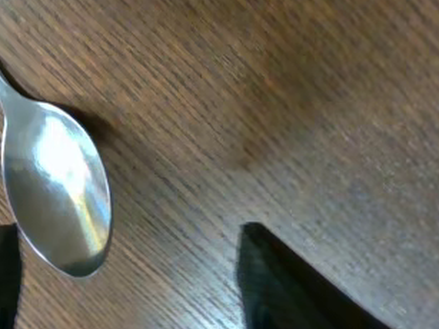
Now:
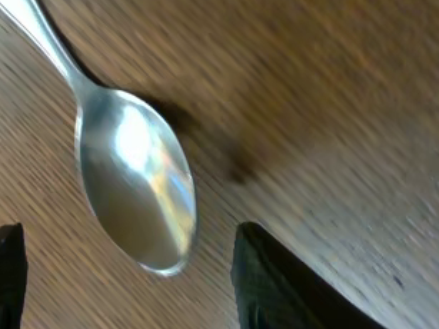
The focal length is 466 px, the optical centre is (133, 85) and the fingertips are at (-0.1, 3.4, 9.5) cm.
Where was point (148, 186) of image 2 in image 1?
[67, 195]
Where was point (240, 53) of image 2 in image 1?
[158, 69]
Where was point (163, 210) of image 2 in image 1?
[81, 219]
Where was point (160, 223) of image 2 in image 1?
[78, 231]
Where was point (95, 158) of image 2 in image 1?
[19, 166]
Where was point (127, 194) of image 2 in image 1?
[48, 202]
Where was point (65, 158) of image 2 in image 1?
out of view
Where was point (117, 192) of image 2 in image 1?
[39, 200]
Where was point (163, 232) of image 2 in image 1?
[80, 239]
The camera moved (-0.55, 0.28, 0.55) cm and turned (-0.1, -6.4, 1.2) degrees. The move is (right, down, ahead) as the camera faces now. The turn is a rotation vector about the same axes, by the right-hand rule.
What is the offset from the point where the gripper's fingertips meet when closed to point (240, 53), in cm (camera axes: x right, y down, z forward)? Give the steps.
In image 1: (158, 69)
Lens distortion: small
Corrected for the turn = (158, 69) rotated by (0.1, 6.4, -1.2) degrees = (210, 67)
Shift in x = 210 − 240 = -30 px
Pixels from centre = 210 − 133 = 77 px
Depth = (focal length × move right − pixels from centre × move ahead) / shift = (466 × (-0.55) − 77 × 0.55) / (-30) = (-256.3 − 42.35) / (-30) = -298.65 / (-30) = 10.0 cm
Right of the camera = (x − centre x) × depth / focal length = (240 − 133) × 10.0 / 466 = 2.3 cm
Down from the camera = (y − centre y) × depth / focal length = (53 − 85) × 10.0 / 466 = -0.7 cm
Offset = (right, down, depth) − fingertips = (2.3, -0.7, 10.0) − (-0.1, 3.4, 9.5) = (2.4, -4.1, 0.5) cm
Between the fingers? no
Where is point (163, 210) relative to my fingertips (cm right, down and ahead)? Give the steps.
In image 1: (81, 219)
Lens distortion: small
Corrected for the turn = (81, 219) rotated by (0.1, 6.4, -1.2) degrees = (136, 218)
Shift in x = 136 − 163 = -27 px
Pixels from centre = 136 − 133 = 3 px
Depth = (focal length × move right − pixels from centre × move ahead) / shift = (466 × (-0.55) − 3 × 0.55) / (-27) = (-256.3 − 1.65) / (-27) = -257.95 / (-27) = 9.6 cm
Right of the camera = (x − centre x) × depth / focal length = (163 − 133) × 9.6 / 466 = 0.6 cm
Down from the camera = (y − centre y) × depth / focal length = (210 − 85) × 9.6 / 466 = 2.6 cm
Offset = (right, down, depth) − fingertips = (0.6, 2.6, 9.6) − (-0.1, 3.4, 9.5) = (0.7, -0.8, 0.1) cm
Between the fingers? yes
